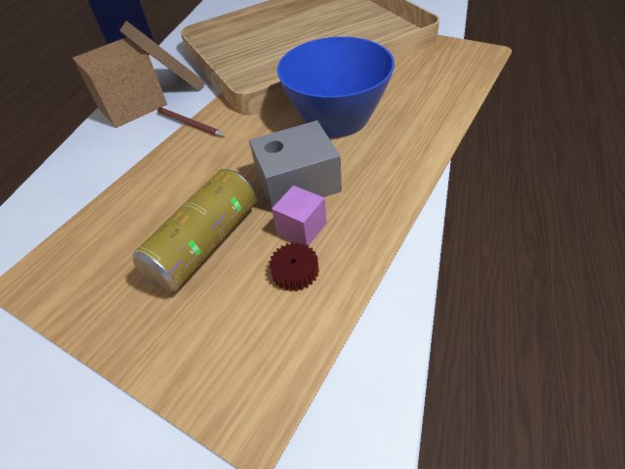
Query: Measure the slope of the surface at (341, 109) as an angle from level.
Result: 70°
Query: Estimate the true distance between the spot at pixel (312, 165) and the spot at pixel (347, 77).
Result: 21 centimeters
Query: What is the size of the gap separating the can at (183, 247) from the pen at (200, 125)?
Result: 11 centimeters
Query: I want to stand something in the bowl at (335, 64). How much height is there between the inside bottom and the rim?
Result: 7 centimeters
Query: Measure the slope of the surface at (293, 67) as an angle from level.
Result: 71°
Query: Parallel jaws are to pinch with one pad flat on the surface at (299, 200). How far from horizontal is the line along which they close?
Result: 90°
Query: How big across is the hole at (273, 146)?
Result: 2 centimeters
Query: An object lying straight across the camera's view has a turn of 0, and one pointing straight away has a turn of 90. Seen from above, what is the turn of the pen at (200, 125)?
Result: 34°
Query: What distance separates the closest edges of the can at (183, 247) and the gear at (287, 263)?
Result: 5 centimeters
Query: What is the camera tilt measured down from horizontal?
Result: 49°
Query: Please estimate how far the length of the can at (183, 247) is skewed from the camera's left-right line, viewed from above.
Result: 59°
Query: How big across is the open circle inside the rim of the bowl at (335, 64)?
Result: 14 centimeters
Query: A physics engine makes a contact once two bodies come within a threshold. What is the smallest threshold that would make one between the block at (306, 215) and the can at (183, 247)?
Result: 3 centimeters
